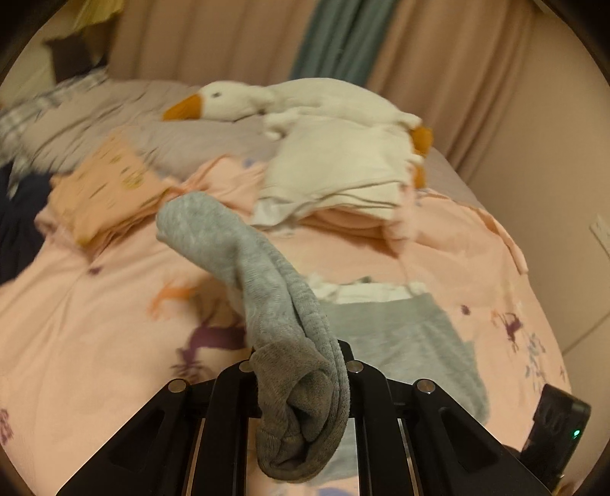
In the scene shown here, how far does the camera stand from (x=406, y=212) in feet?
1.146

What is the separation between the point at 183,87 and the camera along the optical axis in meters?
0.717

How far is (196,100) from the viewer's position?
0.473 meters

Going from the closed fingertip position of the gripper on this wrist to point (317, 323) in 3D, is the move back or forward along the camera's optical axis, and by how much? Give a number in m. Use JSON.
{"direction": "back", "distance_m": 0.050}

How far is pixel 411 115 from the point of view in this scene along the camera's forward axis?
58.9cm

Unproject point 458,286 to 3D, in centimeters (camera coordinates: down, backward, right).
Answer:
(5.0, -41.6, 32.3)

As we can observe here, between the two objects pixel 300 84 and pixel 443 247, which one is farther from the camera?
pixel 300 84

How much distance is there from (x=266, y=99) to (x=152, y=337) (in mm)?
719

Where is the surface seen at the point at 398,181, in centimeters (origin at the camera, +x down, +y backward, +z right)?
(-12.9, -34.0, 15.1)

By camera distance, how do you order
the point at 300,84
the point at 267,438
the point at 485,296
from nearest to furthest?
the point at 267,438, the point at 485,296, the point at 300,84

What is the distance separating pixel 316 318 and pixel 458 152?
1585 millimetres

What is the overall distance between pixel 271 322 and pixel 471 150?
166.1 cm

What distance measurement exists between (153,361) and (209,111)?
606 mm

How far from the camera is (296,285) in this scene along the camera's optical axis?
0.091 m

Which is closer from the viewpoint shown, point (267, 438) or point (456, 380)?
point (267, 438)

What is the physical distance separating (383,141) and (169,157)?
1.300 ft

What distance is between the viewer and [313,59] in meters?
0.771

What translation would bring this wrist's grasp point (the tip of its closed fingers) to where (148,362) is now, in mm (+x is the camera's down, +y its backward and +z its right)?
(69, -58, -161)

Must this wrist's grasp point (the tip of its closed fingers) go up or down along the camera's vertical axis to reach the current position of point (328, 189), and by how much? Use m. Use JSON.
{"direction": "up", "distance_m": 0.143}

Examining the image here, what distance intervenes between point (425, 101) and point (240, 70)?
0.950 metres

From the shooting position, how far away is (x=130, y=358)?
182 millimetres

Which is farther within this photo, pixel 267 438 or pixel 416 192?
pixel 416 192

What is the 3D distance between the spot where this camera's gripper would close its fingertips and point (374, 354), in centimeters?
17.7

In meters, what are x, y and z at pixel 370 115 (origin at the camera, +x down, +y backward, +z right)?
(-0.416, -0.556, 0.185)

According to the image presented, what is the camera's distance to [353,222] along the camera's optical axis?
400mm

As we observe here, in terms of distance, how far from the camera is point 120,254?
25.7 centimetres

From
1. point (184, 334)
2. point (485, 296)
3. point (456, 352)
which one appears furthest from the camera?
point (485, 296)
